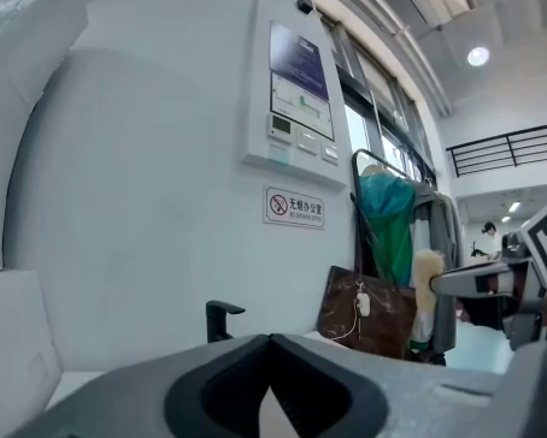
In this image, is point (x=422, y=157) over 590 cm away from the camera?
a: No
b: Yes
a
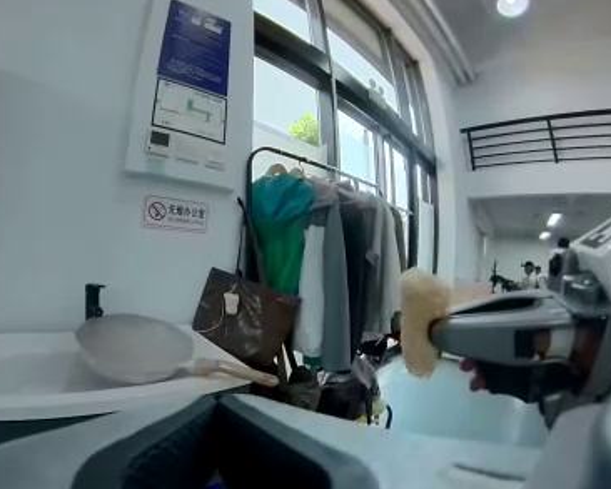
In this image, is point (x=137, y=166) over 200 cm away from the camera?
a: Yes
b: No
b
